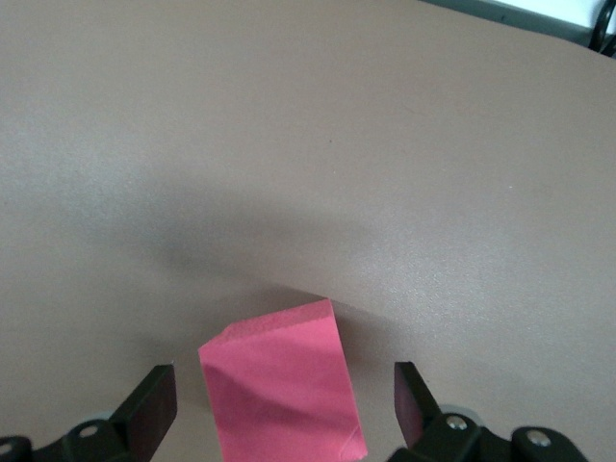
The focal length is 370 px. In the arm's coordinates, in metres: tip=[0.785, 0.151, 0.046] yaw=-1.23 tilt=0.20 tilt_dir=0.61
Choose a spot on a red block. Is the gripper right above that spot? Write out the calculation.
Red block: at (285, 390)
Spot straight below the gripper: (285, 368)
Offset right in the picture: about 0.001 m
Offset up in the picture: about -0.007 m
Picture right, in the arm's axes = (cos(yaw), sin(yaw)) = (cos(-1.23), sin(-1.23)) = (0.334, -0.942)
Picture up, in the arm's axes = (-sin(yaw), cos(yaw)) = (0.942, 0.334)
Move = offset right * picture right + offset up * picture up = 0.001 * (0.334, -0.942) + (-0.007) * (0.942, 0.334) = (-0.006, -0.003) m
Target = tip + move = (0.785, 0.151) + (-0.006, -0.003) = (0.779, 0.148) m
Distance to move = sqrt((-0.006)^2 + (-0.003)^2) = 0.007 m
Lined up (within 0.02 m)? 0.007 < 0.02, so yes
